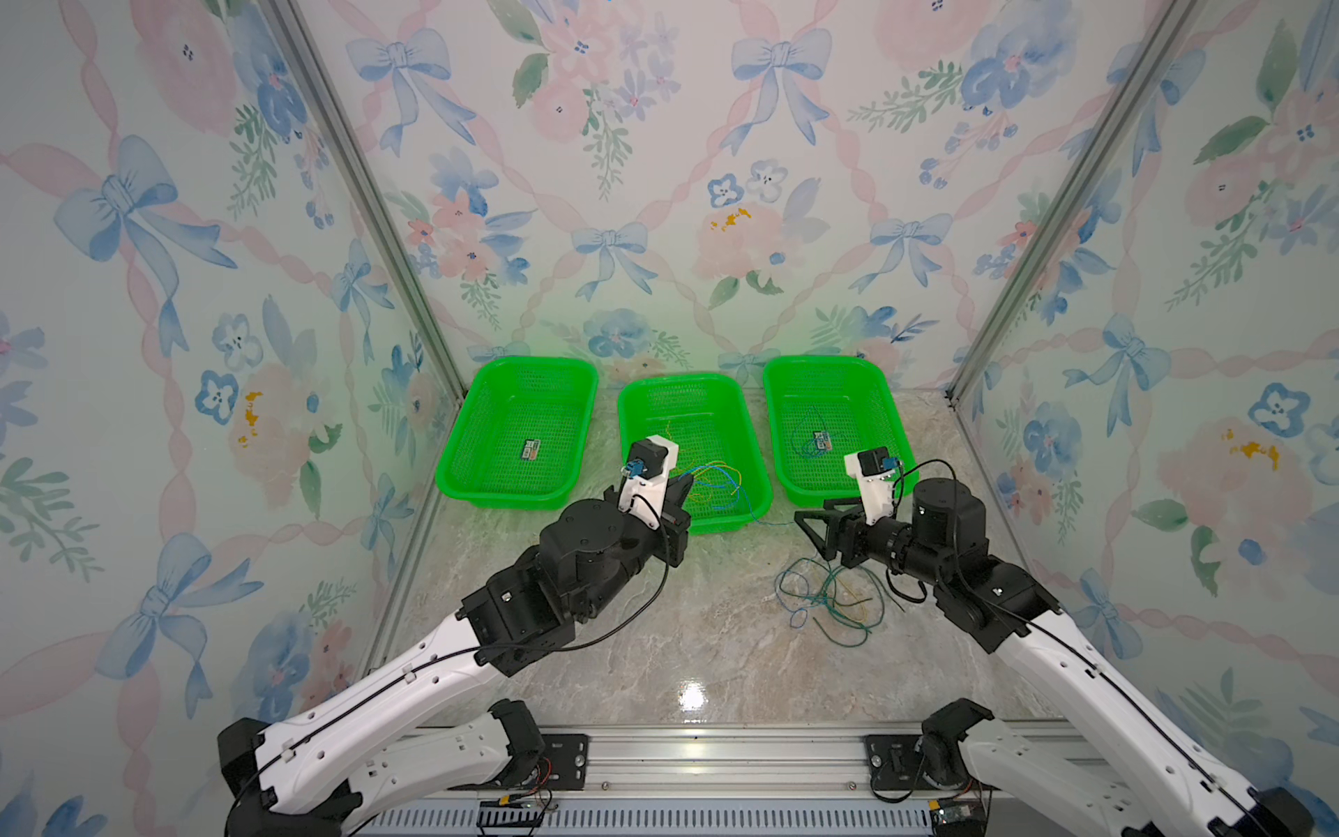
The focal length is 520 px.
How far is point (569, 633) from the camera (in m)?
0.482
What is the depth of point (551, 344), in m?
1.159
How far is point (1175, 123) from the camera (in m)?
0.741
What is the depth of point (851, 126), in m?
0.833
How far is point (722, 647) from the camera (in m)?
0.865
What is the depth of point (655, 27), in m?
0.739
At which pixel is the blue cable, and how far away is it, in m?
(803, 434), 1.155 m
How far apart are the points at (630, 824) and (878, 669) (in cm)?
44.0
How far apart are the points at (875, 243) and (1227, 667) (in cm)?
80.0
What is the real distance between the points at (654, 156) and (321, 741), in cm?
88.8
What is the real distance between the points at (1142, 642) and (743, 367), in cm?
84.7
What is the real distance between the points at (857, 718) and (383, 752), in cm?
65.8
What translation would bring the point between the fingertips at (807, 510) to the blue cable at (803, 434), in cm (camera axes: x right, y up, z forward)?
9.5, 11.8, 41.7
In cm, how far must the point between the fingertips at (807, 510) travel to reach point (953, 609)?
23.6
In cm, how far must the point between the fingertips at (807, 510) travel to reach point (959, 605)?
24.1
